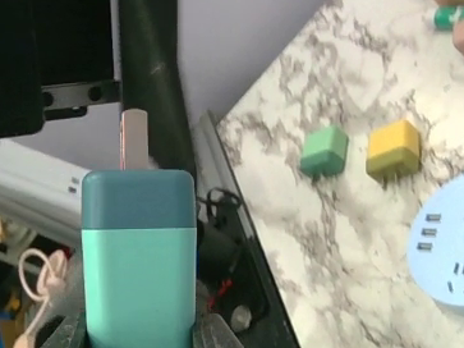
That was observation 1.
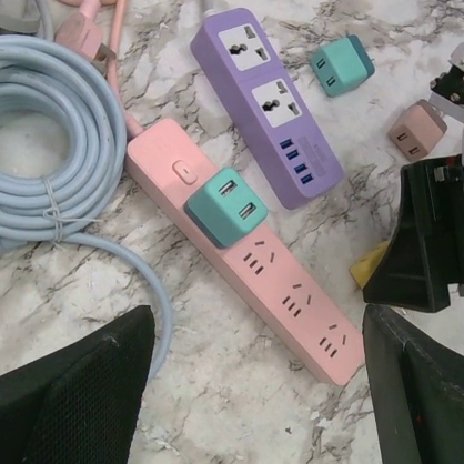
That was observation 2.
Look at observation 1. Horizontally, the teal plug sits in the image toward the right.
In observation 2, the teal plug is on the right.
